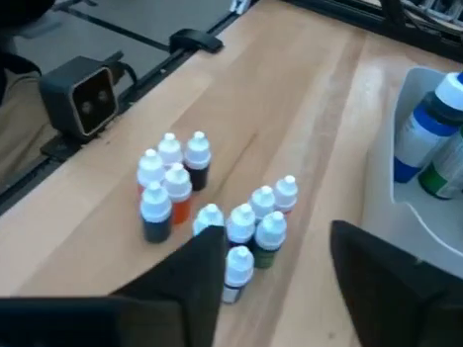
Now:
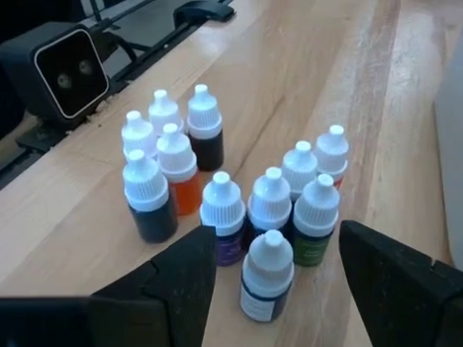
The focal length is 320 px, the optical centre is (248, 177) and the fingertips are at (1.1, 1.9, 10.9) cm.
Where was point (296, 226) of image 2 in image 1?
[256, 242]
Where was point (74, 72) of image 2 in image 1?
[95, 100]
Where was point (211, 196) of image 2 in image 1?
[203, 218]
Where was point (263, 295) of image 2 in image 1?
[231, 285]
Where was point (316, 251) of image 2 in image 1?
[267, 259]
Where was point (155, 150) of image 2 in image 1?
[163, 177]
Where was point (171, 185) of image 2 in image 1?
[173, 204]
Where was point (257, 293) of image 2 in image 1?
[228, 283]
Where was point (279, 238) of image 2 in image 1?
[246, 252]
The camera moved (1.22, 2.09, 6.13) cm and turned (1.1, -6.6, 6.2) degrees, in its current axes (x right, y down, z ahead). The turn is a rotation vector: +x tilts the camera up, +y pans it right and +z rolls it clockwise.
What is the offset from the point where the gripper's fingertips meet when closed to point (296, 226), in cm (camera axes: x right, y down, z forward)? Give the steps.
Same point in image 1: (256, 242)
Lens distortion: small
Without the rotation = (256, 242) rotated by (-1.1, 6.6, -6.2) degrees = (301, 246)
Parallax in y = 246 - 226 = 20 px
Pixels from centre = 246 - 177 = 69 px
Depth = (focal length · move down - pixels from centre · move ahead) / parallax = (320 · 2.09 - 69 · 6.13) / 20 = (668.8 - 422.97) / 20 = 245.83 / 20 = 12.3 cm
Right of the camera = (x - centre x) · depth / focal length = (296 - 248) · 12.3 / 320 = 1.8 cm
Down from the camera = (y - centre y) · depth / focal length = (226 - 177) · 12.3 / 320 = 1.9 cm
From the fingertips = (right, down, depth) - fingertips = (1.8, 1.9, 12.3) - (1.1, 1.9, 10.9) = (0.7, 0.0, 1.4) cm
Is that point where the fingertips would close? maybe
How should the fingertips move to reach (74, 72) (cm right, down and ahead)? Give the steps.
Same point in image 1: (95, 100)
Lens distortion: small
Without the rotation = (95, 100) rotated by (-1.1, 6.6, -6.2) degrees = (132, 124)
Parallax in x = 132 - 74 = 58 px
Pixels from centre = 132 - 248 = -116 px
Depth = (focal length · move right - pixels from centre · move ahead) / parallax = (320 · 1.22 - (-116) · 6.13) / 58 = (390.4 - (-711.08)) / 58 = 1101.48 / 58 = 19.0 cm
Right of the camera = (x - centre x) · depth / focal length = (74 - 248) · 19.0 / 320 = -10.3 cm
Down from the camera = (y - centre y) · depth / focal length = (72 - 177) · 19.0 / 320 = -6.2 cm
From the fingertips = (right, down, depth) - fingertips = (-10.3, -6.2, 19.0) - (1.1, 1.9, 10.9) = (-11.4, -8.1, 8.1) cm
Is that point where the fingertips would close? no
